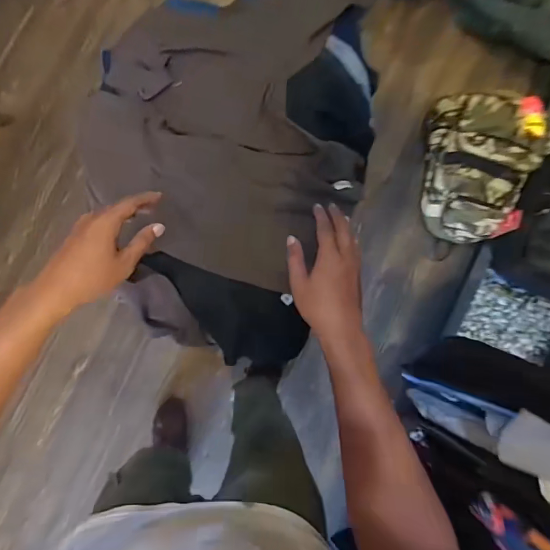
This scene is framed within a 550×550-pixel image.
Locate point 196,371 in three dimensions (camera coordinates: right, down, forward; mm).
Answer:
(-247, 303, 1305)

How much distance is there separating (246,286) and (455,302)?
0.85 m

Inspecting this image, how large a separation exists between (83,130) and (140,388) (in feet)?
2.76

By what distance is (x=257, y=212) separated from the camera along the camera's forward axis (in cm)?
77.7

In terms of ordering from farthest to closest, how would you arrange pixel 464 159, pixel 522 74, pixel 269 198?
pixel 522 74
pixel 464 159
pixel 269 198

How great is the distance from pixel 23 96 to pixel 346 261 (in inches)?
52.65

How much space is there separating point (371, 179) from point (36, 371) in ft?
4.04

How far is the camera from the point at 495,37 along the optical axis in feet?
4.57

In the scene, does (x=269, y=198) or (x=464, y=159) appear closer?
(x=269, y=198)

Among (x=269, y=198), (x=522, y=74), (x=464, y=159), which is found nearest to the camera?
(x=269, y=198)

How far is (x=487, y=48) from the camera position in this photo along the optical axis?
1.42 m

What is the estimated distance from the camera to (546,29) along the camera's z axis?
1321 millimetres

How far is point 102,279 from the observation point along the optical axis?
16.69 inches

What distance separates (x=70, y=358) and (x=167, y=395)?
12.63 inches

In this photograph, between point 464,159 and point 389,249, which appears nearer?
point 464,159

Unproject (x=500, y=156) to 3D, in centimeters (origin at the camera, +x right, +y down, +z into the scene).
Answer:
(63.4, -33.3, 116.2)

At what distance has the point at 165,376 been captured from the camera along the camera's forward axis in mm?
1331

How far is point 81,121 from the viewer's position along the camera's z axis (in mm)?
1336

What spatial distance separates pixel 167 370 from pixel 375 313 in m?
0.72

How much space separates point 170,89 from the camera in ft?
2.46

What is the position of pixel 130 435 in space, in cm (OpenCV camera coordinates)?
(-45.9, 51.3, 132.8)

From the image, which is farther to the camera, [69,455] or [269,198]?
[69,455]

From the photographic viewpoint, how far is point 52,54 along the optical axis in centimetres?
132.0
